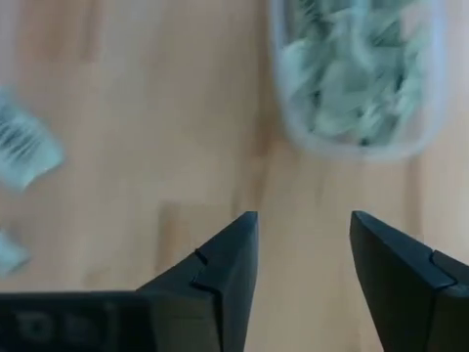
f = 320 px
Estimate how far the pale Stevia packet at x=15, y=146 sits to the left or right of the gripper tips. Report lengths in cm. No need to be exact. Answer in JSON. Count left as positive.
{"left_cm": 16}
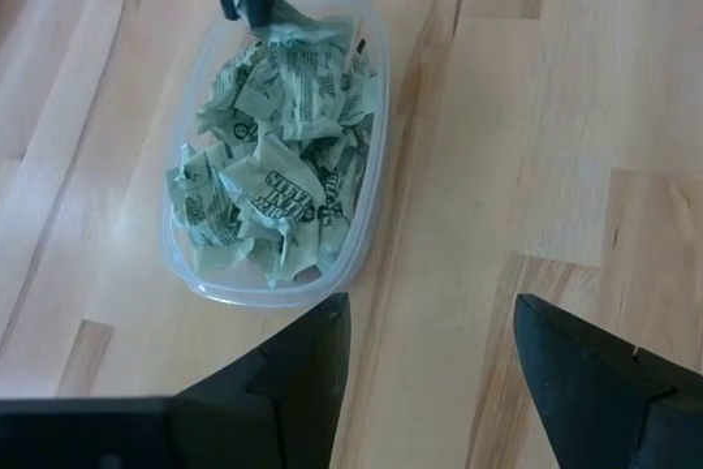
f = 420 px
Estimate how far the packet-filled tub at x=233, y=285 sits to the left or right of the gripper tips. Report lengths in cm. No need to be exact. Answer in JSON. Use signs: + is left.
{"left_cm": 8}
